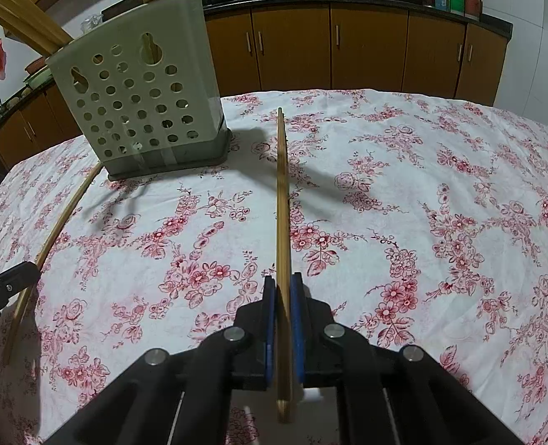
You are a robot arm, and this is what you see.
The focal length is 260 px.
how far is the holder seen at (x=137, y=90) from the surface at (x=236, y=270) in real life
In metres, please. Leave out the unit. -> 0.15
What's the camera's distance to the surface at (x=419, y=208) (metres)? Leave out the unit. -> 0.16
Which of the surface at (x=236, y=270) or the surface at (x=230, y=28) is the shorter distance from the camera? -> surface at (x=236, y=270)
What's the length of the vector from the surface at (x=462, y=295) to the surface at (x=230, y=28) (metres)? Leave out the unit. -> 1.37
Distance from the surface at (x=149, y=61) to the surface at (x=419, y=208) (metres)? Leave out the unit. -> 0.22
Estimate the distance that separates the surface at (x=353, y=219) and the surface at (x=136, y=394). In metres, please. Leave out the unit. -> 0.15
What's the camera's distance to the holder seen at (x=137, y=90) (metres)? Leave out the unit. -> 0.15
